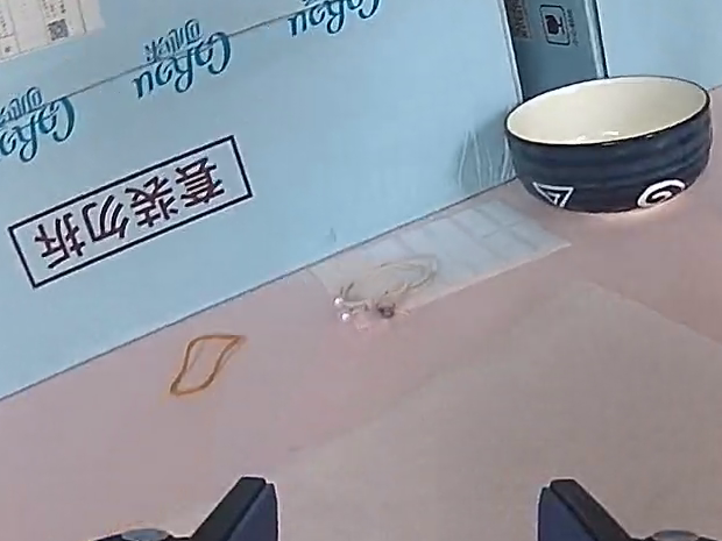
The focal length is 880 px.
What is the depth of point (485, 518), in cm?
28.5
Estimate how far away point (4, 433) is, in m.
0.408
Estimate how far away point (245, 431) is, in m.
0.365
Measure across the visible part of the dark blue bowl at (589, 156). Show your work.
Actual size ~ 10.6 cm
Edge pixels: (511, 153), (711, 135)
Size in the image = sqrt((711 - 511)**2 + (153 - 135)**2) = 201 px
